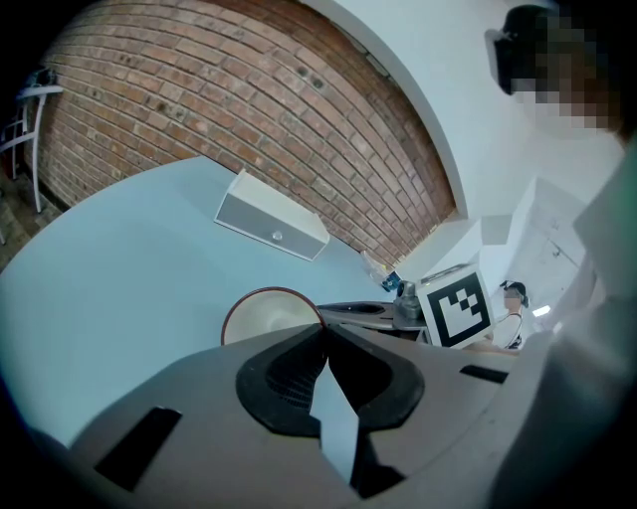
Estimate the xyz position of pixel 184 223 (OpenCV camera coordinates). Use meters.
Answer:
(-0.219, -0.049, 0.191)

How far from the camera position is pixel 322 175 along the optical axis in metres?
0.550

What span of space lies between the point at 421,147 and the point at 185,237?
0.888m

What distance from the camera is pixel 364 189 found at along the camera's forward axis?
0.620 metres

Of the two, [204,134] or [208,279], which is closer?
[208,279]

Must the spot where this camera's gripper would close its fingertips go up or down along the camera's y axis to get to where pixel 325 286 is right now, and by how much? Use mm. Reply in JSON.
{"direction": "down", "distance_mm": 26}

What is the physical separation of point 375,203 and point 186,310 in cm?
74.5

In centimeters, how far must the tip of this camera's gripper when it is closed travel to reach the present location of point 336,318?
4.7

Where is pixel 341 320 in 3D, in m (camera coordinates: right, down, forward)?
(0.022, 0.071, 0.148)

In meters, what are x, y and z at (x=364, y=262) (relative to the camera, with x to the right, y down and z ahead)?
(0.226, 0.050, 0.758)

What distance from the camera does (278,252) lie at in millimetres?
320

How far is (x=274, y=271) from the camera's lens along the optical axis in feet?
0.876

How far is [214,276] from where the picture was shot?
0.176m

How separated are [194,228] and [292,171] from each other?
42.3 cm

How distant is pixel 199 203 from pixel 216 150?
0.326 m

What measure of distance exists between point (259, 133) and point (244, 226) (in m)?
0.387

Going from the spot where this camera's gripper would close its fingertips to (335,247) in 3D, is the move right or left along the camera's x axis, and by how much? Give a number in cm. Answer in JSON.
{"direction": "right", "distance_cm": 5.4}

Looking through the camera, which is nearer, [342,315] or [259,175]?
[342,315]

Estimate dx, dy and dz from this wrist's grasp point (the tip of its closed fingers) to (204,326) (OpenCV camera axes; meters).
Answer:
(-0.131, 0.024, 0.016)

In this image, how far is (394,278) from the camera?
63.1cm

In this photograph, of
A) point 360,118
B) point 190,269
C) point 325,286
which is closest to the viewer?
point 190,269

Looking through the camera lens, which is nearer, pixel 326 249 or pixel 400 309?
pixel 400 309

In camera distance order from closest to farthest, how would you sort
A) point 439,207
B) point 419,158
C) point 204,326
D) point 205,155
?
point 204,326 < point 205,155 < point 419,158 < point 439,207

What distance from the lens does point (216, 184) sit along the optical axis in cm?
33.5

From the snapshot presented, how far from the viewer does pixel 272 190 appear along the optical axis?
1.128ft

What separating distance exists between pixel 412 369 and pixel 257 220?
29.2 centimetres

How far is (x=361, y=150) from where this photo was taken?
20.29 inches
